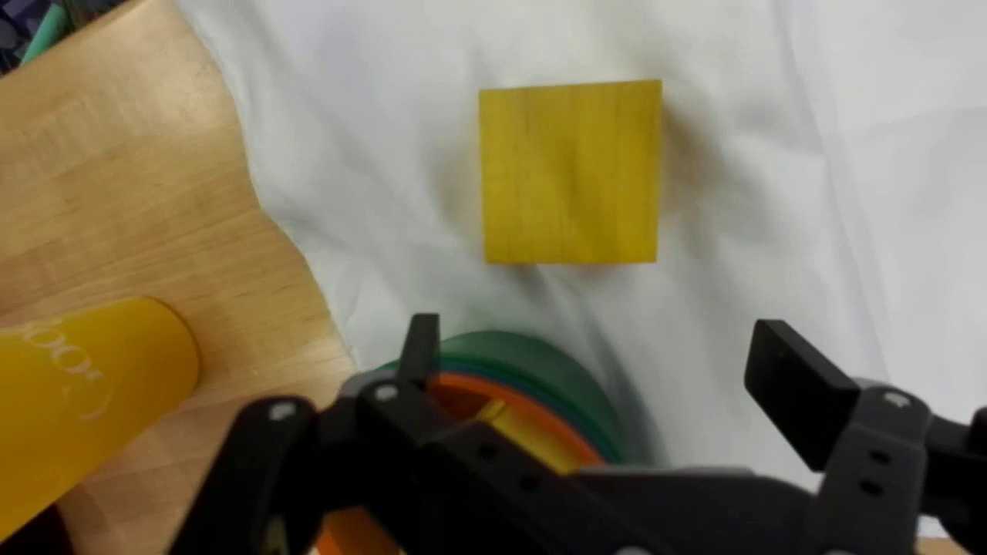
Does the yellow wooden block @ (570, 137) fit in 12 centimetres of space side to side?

yes

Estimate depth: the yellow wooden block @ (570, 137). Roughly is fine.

Its depth is about 16 centimetres.

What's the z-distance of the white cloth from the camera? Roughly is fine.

That's 19 centimetres.

